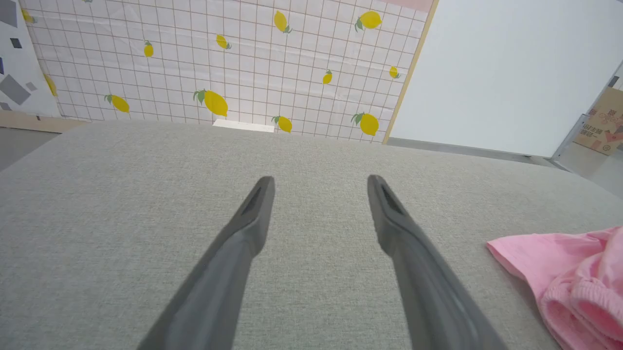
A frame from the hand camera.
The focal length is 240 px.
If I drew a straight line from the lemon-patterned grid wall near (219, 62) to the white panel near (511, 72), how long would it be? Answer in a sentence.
As the crow flies, the lemon-patterned grid wall near (219, 62) to the white panel near (511, 72) is 122.9 cm.
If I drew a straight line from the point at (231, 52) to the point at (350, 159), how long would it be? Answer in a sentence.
As the crow flies, the point at (231, 52) to the point at (350, 159) is 62.2 cm.
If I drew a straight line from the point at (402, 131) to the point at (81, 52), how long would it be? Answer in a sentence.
As the crow flies, the point at (402, 131) to the point at (81, 52) is 128.0 cm.
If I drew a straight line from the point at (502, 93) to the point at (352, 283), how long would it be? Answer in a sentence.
As the crow flies, the point at (502, 93) to the point at (352, 283) is 131.6 cm.
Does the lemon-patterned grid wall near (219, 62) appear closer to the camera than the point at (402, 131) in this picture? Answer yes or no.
yes
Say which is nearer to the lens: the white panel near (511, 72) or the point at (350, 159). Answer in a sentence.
Comparing the white panel near (511, 72) and the point at (350, 159), the smaller distance from the camera belongs to the point at (350, 159).
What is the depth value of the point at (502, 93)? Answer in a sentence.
The camera sees the point at (502, 93) at a depth of 108.5 cm.
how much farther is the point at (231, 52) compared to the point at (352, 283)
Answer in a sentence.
The extra depth of the point at (231, 52) over the point at (352, 283) is 57.1 cm.
